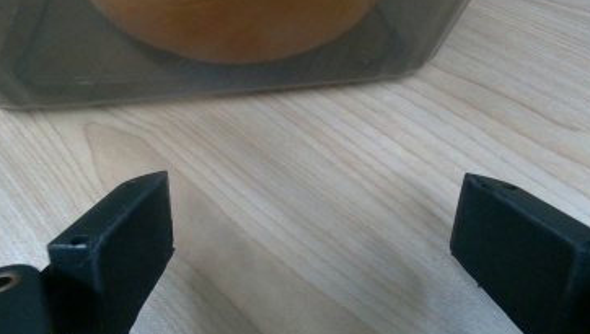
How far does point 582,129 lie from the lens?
0.485 feet

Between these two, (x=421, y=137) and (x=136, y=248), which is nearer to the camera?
(x=136, y=248)

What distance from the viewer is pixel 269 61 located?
0.419 ft

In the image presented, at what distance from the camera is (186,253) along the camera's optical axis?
112 mm

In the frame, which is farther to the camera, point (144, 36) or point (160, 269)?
point (144, 36)

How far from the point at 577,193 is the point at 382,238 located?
7.5cm

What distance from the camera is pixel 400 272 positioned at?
0.11m

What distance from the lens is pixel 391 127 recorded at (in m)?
0.14

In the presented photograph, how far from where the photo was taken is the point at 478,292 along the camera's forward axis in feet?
0.36

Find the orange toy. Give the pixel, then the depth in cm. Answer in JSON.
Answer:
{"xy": [242, 12], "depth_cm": 10.5}

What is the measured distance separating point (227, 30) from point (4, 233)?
10.0 centimetres

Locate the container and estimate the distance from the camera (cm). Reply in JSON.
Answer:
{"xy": [176, 70], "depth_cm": 12.5}

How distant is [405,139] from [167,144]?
3.62 inches

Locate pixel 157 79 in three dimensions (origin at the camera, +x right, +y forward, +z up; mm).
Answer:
(-50, 127, 32)

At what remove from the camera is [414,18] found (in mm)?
119

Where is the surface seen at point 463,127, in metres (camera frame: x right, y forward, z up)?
(0.067, 0.145, 0.016)

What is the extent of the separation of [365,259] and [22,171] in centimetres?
12.6

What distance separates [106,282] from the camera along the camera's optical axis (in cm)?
6.0

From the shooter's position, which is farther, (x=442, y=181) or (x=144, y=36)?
(x=442, y=181)
